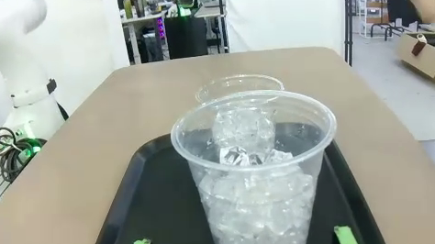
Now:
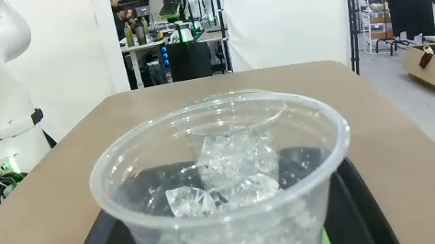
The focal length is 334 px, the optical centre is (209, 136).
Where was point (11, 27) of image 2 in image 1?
[29, 3]
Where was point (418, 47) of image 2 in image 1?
[412, 35]
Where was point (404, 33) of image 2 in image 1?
[399, 20]
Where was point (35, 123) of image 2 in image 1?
[50, 92]
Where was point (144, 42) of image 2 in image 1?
[143, 15]
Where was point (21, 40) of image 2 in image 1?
[38, 15]
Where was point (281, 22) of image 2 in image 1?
[279, 3]
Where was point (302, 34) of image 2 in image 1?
[298, 15]
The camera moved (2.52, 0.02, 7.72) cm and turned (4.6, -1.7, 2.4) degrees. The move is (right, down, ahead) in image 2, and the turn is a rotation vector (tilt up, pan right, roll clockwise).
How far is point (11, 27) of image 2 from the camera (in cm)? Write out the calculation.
Match in image 1: (29, 3)
Lens distortion: too large to triangulate
Estimated depth ≈ 64.1 cm
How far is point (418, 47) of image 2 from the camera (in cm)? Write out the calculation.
Match in image 1: (412, 35)
Lens distortion: too large to triangulate
Estimated depth ≈ 309.8 cm
